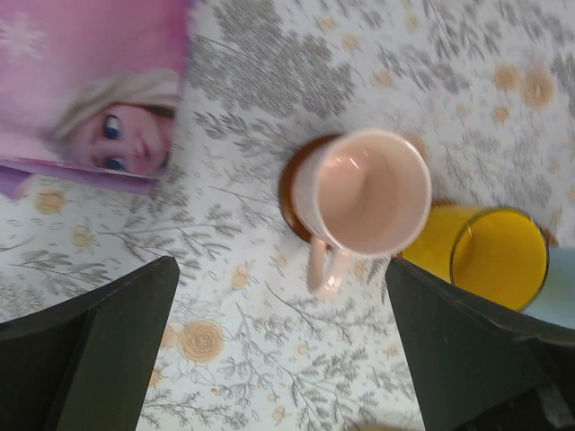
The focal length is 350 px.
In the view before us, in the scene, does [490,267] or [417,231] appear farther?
[490,267]

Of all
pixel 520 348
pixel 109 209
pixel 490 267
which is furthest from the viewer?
pixel 490 267

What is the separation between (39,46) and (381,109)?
28.3 cm

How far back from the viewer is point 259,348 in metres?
0.33

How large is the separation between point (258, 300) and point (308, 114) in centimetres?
17.9

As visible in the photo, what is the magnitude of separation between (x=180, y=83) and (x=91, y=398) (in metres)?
0.25

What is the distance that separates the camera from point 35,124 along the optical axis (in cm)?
25.0

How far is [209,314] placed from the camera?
317 millimetres

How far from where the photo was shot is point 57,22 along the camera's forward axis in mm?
248

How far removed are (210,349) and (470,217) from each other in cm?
24.9

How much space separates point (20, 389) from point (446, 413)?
0.10 m

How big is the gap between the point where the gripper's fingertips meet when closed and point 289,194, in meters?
0.18

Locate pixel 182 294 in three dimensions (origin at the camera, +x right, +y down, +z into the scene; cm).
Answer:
(-9.5, 6.6, 31.1)

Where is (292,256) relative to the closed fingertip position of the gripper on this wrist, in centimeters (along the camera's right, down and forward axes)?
(0.6, 1.5, 18.0)

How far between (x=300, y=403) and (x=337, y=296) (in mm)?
112

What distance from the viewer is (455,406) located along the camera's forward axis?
91 mm

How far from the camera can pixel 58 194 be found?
28.4 centimetres

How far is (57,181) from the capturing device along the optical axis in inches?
11.16

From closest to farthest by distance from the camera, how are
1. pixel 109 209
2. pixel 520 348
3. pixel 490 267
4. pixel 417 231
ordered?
pixel 520 348, pixel 417 231, pixel 109 209, pixel 490 267

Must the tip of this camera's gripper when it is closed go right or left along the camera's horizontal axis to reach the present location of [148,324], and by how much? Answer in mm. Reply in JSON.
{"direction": "left", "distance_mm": 45}

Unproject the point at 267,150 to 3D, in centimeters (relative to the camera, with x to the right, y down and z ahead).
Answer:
(-2.0, -6.4, 31.7)

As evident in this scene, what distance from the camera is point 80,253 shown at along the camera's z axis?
29.1 centimetres

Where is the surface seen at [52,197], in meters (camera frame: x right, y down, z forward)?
(-0.194, -0.019, 0.283)

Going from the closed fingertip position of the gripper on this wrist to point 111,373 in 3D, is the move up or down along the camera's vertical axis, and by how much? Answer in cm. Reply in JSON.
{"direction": "down", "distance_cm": 2.4}

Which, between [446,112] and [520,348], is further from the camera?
[446,112]

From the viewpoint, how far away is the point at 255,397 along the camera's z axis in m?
0.33

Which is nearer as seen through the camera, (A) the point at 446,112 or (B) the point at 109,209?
(B) the point at 109,209
